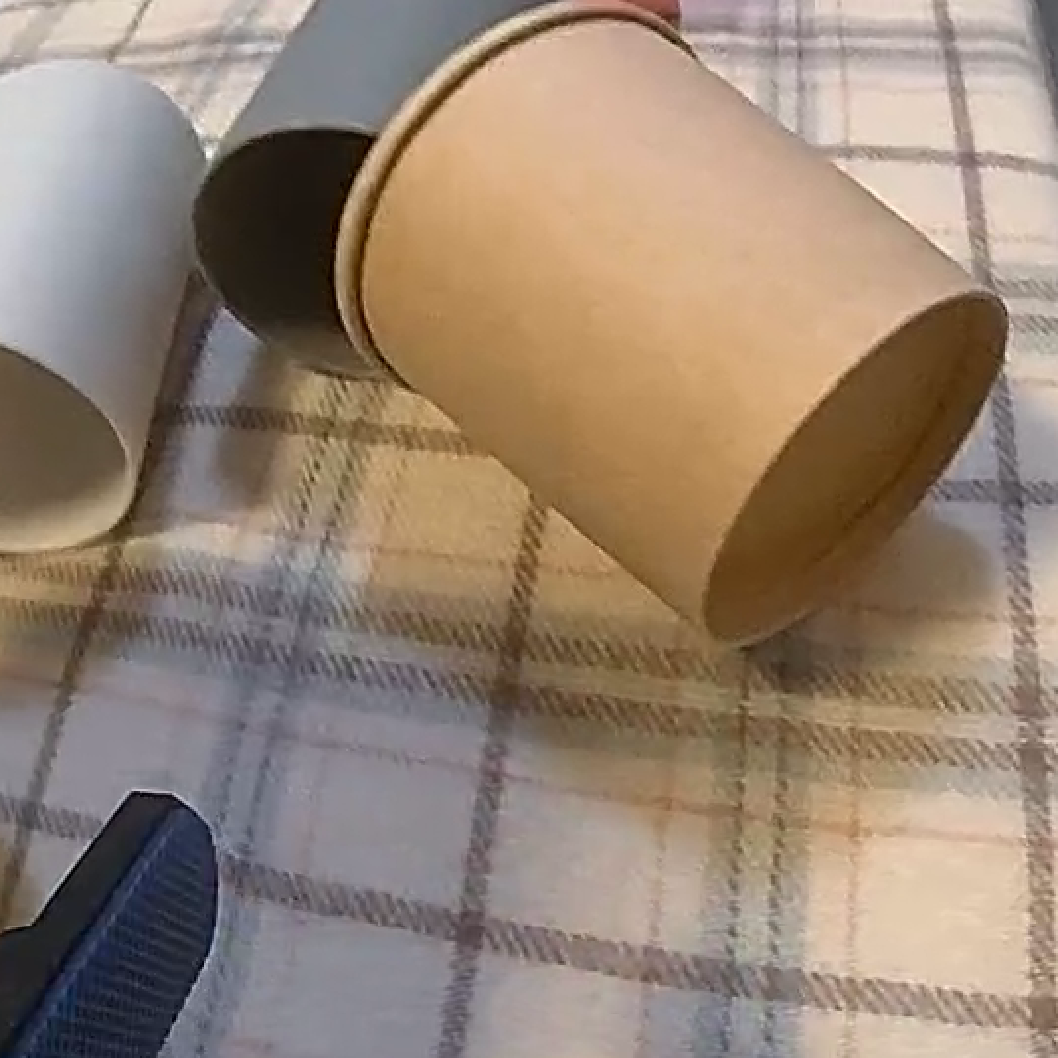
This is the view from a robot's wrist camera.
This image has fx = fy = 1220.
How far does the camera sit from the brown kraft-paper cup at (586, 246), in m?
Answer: 0.182m
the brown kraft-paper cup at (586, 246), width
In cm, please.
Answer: 7.1cm
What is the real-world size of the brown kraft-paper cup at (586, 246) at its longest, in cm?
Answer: 11.8cm
